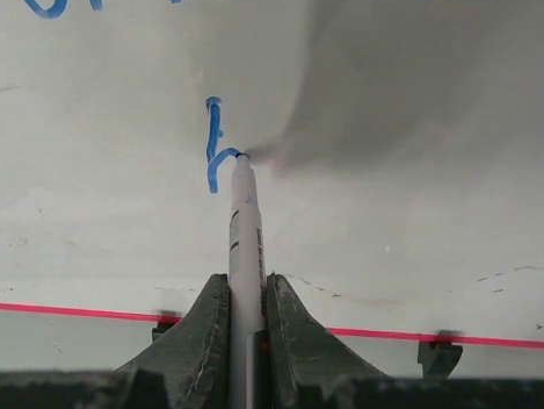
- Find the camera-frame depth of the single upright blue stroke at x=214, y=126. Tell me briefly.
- Depth: 0.172 metres.
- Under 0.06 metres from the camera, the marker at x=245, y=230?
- no
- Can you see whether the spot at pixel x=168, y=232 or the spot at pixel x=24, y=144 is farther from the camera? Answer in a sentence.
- The spot at pixel x=168, y=232 is further away.
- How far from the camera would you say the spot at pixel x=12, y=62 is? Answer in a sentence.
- I'd say 0.155 metres.
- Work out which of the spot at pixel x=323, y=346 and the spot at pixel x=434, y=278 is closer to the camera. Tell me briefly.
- Closer: the spot at pixel x=323, y=346
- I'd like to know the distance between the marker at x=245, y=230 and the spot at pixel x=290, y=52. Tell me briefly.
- Straight line: 0.054 metres.
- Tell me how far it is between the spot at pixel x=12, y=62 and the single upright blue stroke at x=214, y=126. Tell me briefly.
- 0.067 metres or so.
